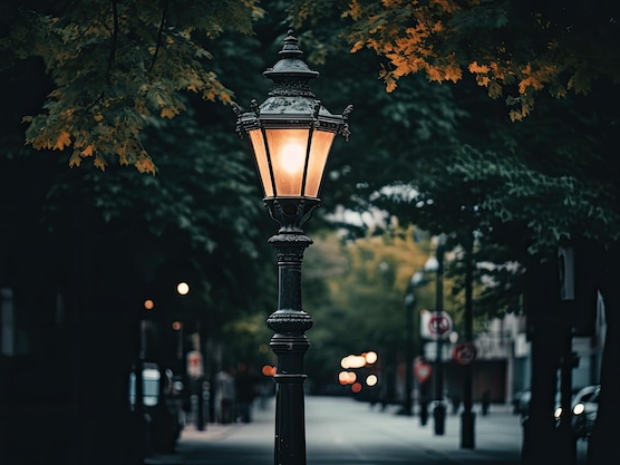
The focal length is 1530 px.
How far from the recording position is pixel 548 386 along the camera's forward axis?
94.6 ft

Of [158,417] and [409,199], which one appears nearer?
[409,199]

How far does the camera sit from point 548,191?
2381cm

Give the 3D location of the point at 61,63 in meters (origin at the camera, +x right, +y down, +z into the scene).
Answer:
(-2.38, -1.63, 14.66)

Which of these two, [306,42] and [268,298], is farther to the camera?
[268,298]

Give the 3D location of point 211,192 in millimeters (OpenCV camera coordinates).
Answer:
(-1646, -669, 25505)

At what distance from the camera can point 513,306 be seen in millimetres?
33155

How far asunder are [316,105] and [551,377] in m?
18.7

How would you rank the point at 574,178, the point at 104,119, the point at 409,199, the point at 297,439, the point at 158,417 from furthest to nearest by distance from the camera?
the point at 158,417 > the point at 409,199 > the point at 574,178 > the point at 104,119 > the point at 297,439

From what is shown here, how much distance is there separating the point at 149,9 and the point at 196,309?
22.6m

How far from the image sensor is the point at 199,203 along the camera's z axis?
84.1ft

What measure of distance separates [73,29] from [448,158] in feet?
41.4

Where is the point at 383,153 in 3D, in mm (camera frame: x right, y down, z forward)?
(1487, -1611, 31151)

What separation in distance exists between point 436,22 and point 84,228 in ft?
43.5

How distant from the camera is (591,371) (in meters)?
69.1

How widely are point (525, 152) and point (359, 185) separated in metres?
6.72

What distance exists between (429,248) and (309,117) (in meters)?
69.0

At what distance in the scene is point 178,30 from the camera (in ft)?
51.9

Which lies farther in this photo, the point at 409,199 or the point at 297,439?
the point at 409,199

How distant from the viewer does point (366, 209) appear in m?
33.0

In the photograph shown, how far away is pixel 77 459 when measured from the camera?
25709 millimetres

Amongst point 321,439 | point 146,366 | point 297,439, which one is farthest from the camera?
point 146,366

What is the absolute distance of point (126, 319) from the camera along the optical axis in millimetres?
27901
